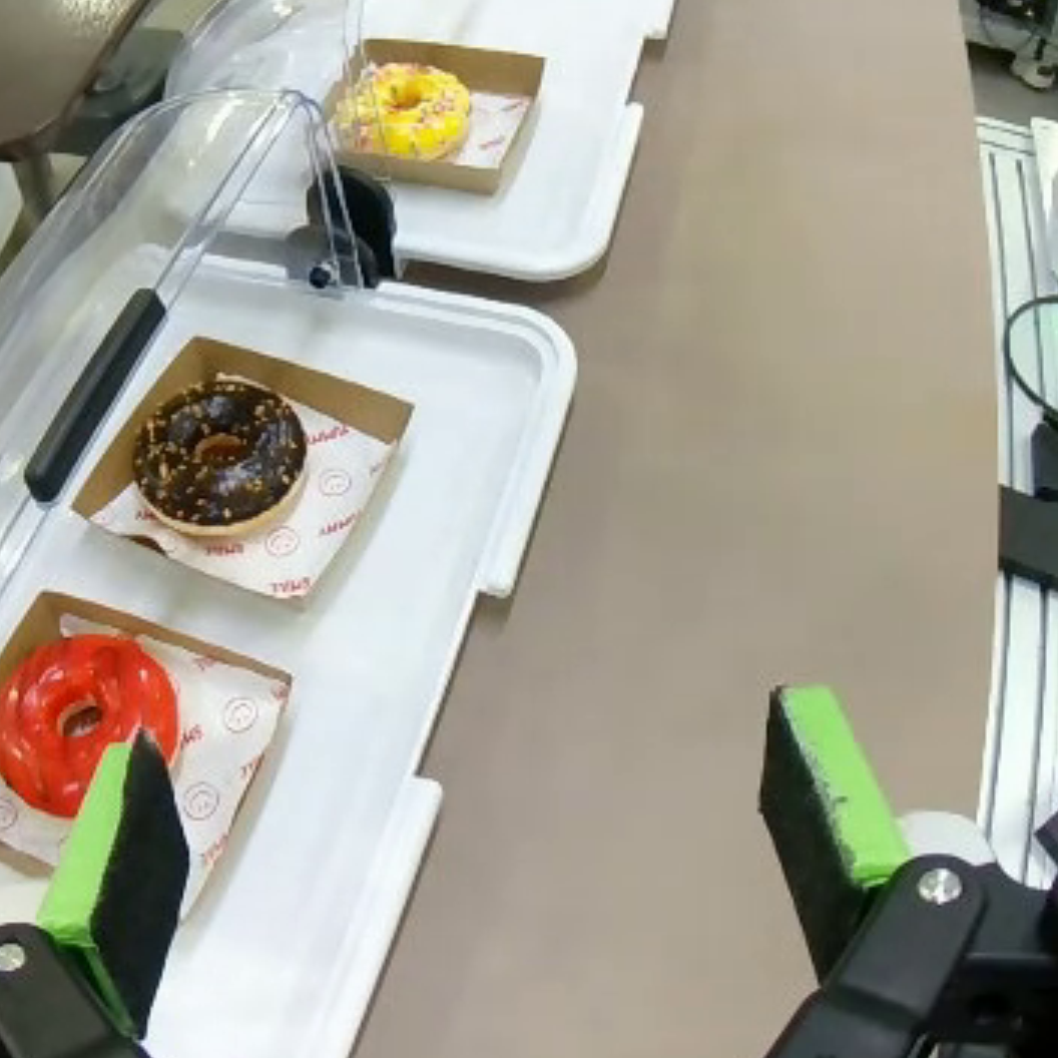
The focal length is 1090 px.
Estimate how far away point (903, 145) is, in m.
0.714
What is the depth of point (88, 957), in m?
0.098
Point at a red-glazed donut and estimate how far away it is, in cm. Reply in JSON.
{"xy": [82, 692], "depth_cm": 48.6}
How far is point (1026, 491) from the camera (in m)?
0.692
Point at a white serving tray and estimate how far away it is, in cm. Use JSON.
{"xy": [296, 918], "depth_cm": 44.3}
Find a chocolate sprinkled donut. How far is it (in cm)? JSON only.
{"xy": [223, 452], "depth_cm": 56.9}
